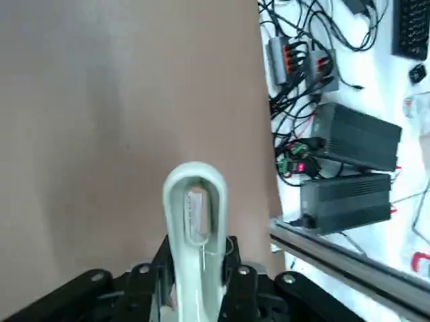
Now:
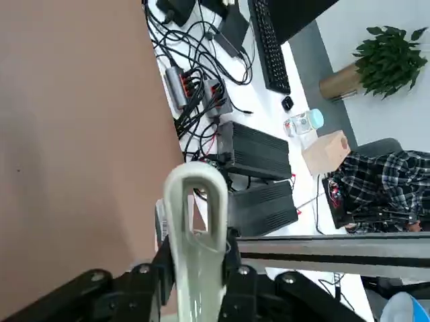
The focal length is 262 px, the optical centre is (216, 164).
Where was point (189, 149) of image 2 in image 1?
[280, 131]
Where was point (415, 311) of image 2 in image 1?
out of view
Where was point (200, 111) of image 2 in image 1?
[301, 91]
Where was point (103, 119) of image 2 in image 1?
[199, 98]
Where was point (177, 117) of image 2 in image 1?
[273, 95]
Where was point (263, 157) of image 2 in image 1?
[363, 147]
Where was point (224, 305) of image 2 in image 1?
on the gripper
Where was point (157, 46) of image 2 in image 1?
[263, 10]
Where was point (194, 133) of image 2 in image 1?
[289, 113]
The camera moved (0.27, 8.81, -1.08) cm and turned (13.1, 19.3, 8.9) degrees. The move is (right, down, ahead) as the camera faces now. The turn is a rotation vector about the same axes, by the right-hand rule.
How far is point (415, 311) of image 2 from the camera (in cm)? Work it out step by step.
In image 1: out of view, so can't triangulate
Depth by eye ~ 51.0 cm
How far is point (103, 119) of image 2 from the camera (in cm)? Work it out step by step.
In image 1: (199, 98)
Lens distortion: small
Without the rotation = (199, 98) rotated by (-13.1, -19.3, -8.9) degrees = (101, 167)
Shift in y = 167 - 119 = 48 px
Pixels from centre = 167 - 164 = 3 px
Depth = (focal length * move down - pixels from centre * move ahead) / shift = (262 * 8.81 - 3 * (-1.08)) / 48 = (2308.22 - (-3.24)) / 48 = 2311.46 / 48 = 48.2 cm
